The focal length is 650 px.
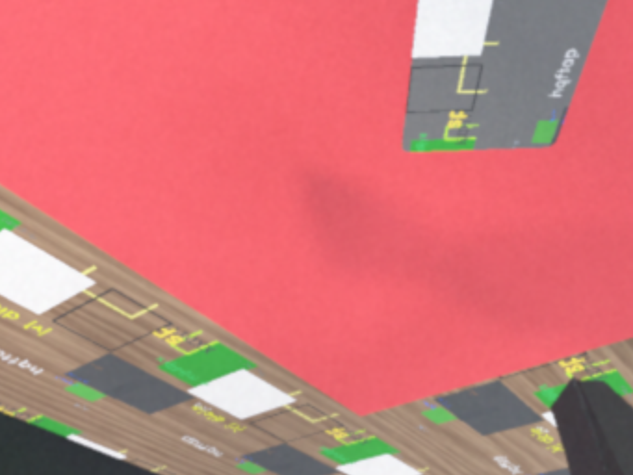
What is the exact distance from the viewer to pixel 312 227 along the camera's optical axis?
10.59 inches

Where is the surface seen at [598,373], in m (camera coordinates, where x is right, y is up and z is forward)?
(0.156, -0.076, 0.374)

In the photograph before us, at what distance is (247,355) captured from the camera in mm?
353

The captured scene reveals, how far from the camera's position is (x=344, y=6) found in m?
0.192

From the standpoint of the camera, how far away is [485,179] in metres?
0.250

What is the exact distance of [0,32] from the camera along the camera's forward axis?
19.3cm

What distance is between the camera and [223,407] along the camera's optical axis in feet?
1.321

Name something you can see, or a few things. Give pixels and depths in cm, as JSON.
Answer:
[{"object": "card", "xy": [509, 19], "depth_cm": 19.7}]

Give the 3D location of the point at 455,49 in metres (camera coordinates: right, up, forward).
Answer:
(0.043, 0.058, 0.204)

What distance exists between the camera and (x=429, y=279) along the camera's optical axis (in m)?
0.299

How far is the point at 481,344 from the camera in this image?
1.130 feet
